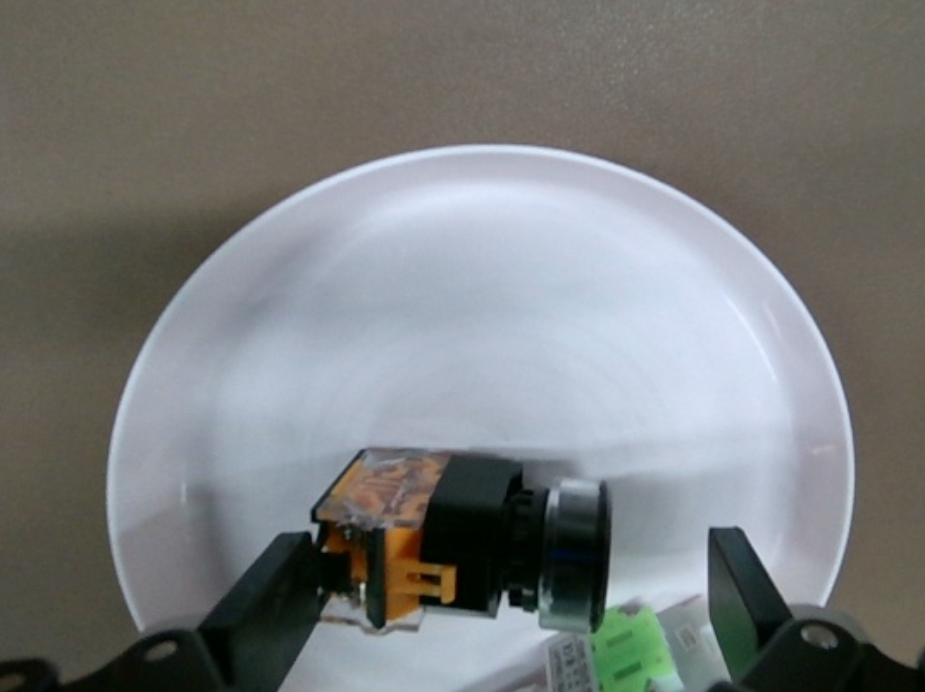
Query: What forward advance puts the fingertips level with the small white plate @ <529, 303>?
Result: 1.3cm
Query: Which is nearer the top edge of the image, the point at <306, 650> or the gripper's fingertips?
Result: the gripper's fingertips
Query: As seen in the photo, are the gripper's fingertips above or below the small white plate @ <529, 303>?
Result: below
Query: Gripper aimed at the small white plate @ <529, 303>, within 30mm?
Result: no
